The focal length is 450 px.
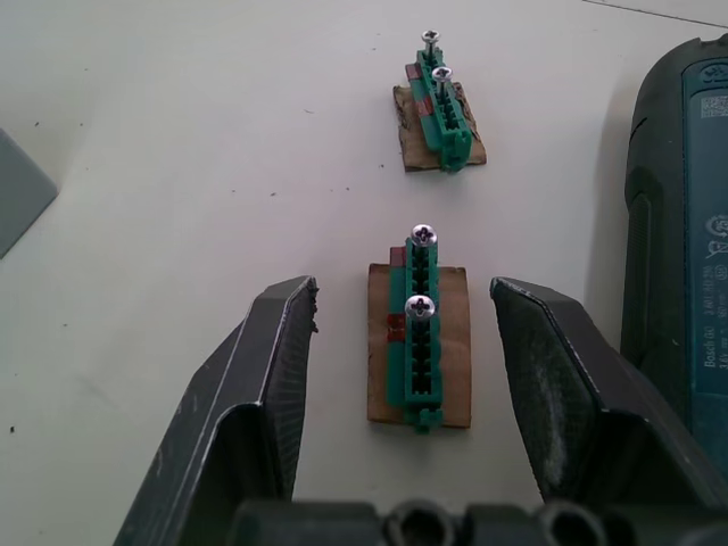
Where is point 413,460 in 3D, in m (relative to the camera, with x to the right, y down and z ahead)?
(0.011, 0.043, 0.098)

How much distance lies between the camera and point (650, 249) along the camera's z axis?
10.4 cm

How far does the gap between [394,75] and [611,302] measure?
0.112 m

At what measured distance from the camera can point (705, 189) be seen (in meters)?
0.102

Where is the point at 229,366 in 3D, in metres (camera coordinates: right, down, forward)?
(-0.020, 0.015, 0.065)

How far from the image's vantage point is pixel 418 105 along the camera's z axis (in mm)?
151

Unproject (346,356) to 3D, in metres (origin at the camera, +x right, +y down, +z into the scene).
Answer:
(-0.004, 0.022, 0.111)

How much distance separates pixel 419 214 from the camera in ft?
0.449

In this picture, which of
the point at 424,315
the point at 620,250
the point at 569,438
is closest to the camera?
the point at 569,438

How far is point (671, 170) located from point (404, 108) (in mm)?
84

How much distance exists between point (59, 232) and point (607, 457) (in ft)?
0.513

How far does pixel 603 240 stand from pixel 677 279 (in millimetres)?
29

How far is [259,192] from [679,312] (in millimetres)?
117

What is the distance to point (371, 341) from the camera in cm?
11.0

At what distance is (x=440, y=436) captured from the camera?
0.101m

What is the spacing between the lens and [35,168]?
14.0 cm

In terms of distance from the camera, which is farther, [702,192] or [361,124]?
[361,124]

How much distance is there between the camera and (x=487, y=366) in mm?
108

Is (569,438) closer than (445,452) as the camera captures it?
Yes

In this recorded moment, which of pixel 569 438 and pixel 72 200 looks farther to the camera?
pixel 72 200

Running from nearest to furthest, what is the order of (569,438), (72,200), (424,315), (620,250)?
(569,438) < (424,315) < (620,250) < (72,200)

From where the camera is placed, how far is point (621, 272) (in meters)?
0.115

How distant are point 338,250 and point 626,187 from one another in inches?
3.28
